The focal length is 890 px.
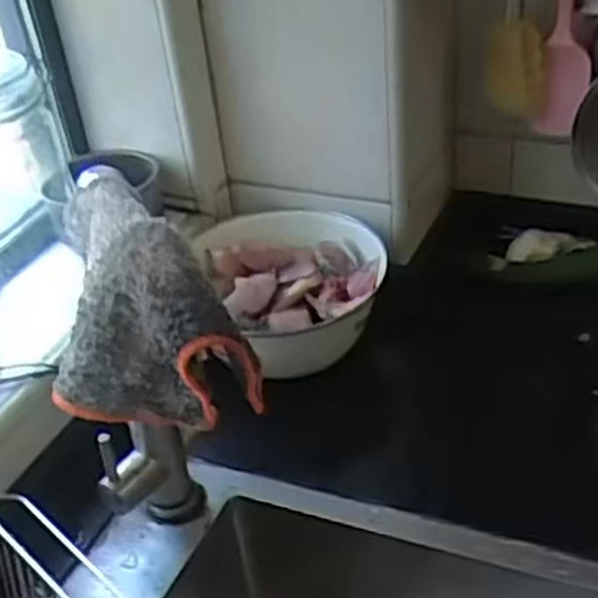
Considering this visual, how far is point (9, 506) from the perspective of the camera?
0.606 metres

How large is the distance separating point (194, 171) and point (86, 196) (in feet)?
1.314

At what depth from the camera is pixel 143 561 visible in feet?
2.203

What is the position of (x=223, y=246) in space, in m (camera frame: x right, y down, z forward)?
(-0.073, -0.049, 0.885)

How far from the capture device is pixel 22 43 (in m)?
0.870

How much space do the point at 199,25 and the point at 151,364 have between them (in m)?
0.461

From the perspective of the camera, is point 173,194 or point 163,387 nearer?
point 163,387

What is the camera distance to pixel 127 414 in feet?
1.739

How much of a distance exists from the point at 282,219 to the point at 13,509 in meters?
0.417

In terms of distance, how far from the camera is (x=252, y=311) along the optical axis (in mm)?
831

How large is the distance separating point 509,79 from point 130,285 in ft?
1.592

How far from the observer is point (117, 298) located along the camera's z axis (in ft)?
1.616

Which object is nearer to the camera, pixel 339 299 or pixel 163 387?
pixel 163 387

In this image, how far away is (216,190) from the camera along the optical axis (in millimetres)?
915

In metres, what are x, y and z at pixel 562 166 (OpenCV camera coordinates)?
(0.288, -0.144, 0.990)

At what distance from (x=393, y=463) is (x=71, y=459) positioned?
261 mm

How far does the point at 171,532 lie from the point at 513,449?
0.950 feet

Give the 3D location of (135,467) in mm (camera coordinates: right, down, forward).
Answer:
(-120, 124, 654)

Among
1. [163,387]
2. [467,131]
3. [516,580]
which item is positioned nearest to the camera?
[163,387]

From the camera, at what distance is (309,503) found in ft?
2.273

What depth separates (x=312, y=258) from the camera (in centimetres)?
86.8

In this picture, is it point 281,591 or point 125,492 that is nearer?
point 125,492

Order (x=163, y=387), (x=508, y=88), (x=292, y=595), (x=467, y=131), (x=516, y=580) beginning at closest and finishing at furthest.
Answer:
1. (x=163, y=387)
2. (x=516, y=580)
3. (x=292, y=595)
4. (x=508, y=88)
5. (x=467, y=131)
